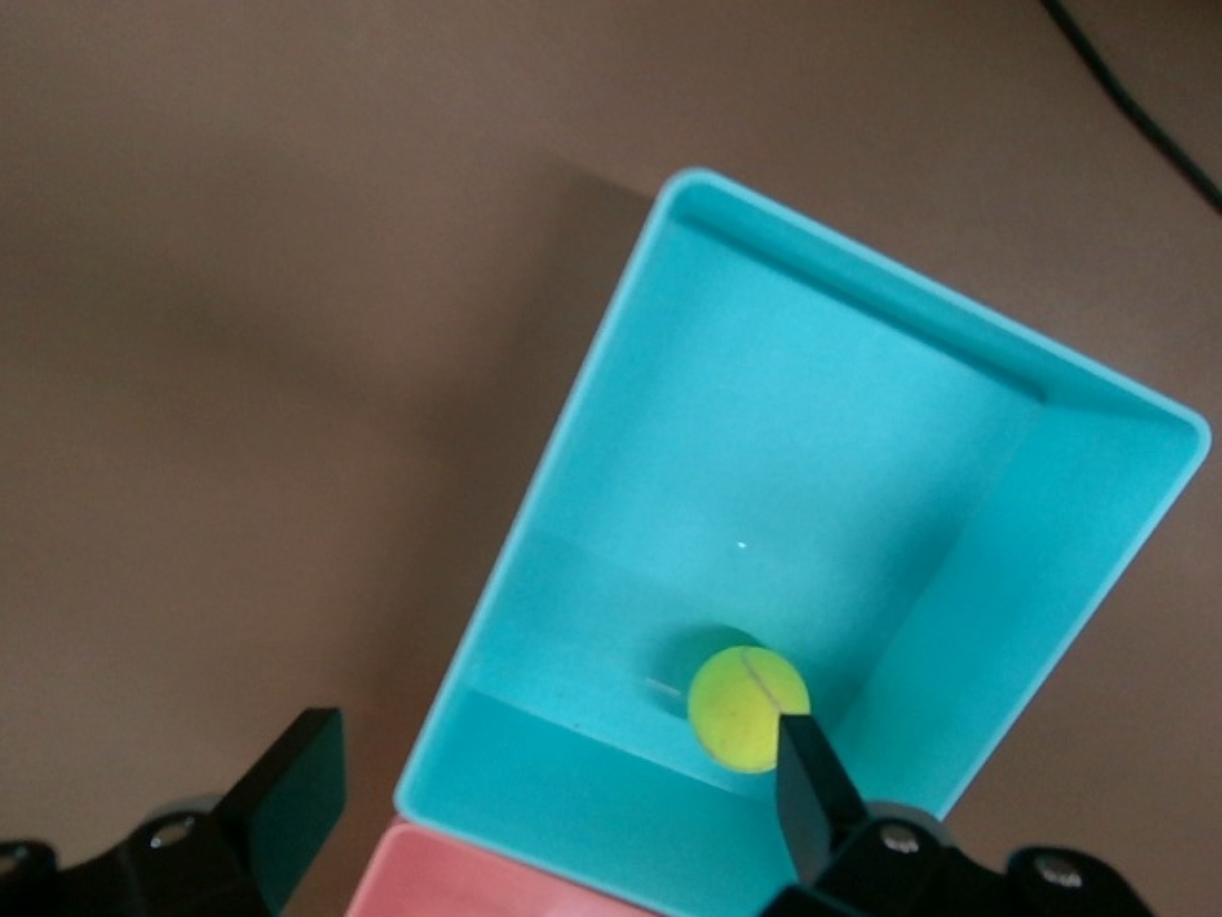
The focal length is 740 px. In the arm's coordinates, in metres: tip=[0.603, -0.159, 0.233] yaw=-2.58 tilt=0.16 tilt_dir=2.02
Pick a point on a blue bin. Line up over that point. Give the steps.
Blue bin: at (812, 457)
Spot straight below the gripper: (597, 462)
Error right in the picture ≈ 0.108 m
Error up in the picture ≈ 0.002 m
Picture right, in the arm's axes = (cos(yaw), sin(yaw)) = (cos(-2.58), sin(-2.58)) = (-0.846, -0.533)
Picture up, in the arm's axes = (-sin(yaw), cos(yaw)) = (0.533, -0.846)
Move = error right · picture right + error up · picture up = 0.108 · (-0.846, -0.533) + 0.002 · (0.533, -0.846) = (-0.090, -0.059) m
New position = tip + move = (0.603, -0.159) + (-0.090, -0.059) = (0.513, -0.218) m
Length of the move = √((-0.090)² + (-0.059)²) = 0.108 m
Lined up before moving (within 0.02 m)? 0.108 ≥ 0.02, so no
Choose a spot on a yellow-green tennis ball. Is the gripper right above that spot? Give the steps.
Yellow-green tennis ball: at (739, 692)
Spot straight below the gripper: (597, 462)
Error right in the picture ≈ 0.068 m
Error up in the picture ≈ -0.106 m
Picture right, in the arm's axes = (cos(yaw), sin(yaw)) = (cos(-2.58), sin(-2.58)) = (-0.846, -0.533)
Picture up, in the arm's axes = (-sin(yaw), cos(yaw)) = (0.533, -0.846)
Move = error right · picture right + error up · picture up = 0.068 · (-0.846, -0.533) + (-0.106) · (0.533, -0.846) = (-0.114, 0.053) m
New position = tip + move = (0.603, -0.159) + (-0.114, 0.053) = (0.489, -0.106) m
Length of the move = √((-0.114)² + 0.053²) = 0.126 m
Lined up (within 0.02 m)? 0.126 ≥ 0.02, so no
